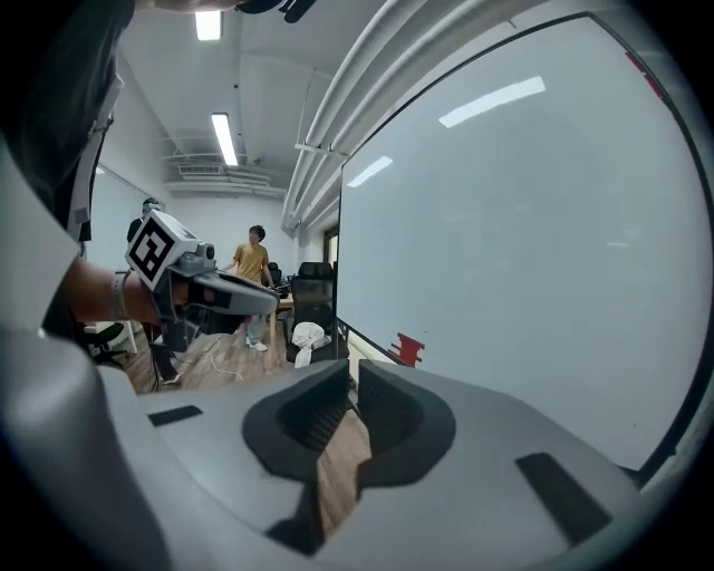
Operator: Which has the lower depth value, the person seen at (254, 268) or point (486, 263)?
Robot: Point (486, 263)
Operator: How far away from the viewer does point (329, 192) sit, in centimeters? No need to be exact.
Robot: 185 cm
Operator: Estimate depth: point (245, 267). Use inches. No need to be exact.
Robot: 76 in
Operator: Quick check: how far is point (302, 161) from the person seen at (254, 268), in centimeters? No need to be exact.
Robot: 145 cm
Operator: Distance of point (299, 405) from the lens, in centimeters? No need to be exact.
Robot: 7 cm
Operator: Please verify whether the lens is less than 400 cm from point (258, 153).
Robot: Yes
